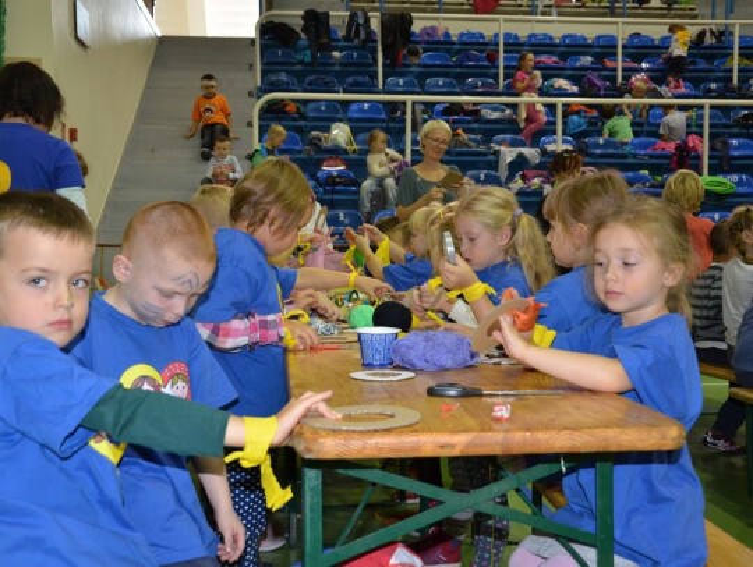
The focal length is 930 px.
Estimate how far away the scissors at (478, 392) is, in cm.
190.4
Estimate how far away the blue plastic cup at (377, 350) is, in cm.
233.4
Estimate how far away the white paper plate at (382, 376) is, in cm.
214.6
